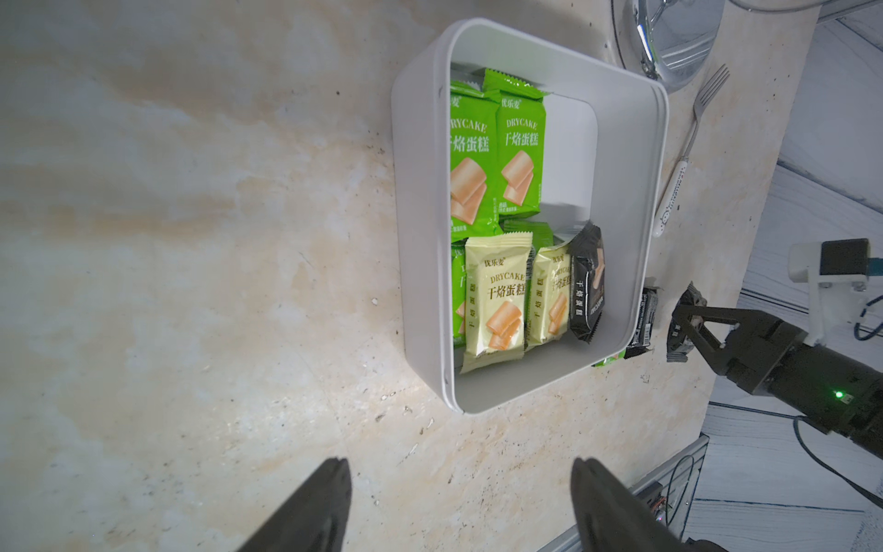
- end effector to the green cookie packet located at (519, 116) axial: 14.8 centimetres
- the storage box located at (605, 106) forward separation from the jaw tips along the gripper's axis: 19.9 centimetres
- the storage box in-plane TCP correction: 11.7 centimetres to the right / 9.7 centimetres up
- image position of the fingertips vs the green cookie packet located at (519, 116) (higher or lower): lower
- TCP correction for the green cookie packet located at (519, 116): 4.3 centimetres to the right / 9.0 centimetres up
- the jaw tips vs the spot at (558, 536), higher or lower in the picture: higher
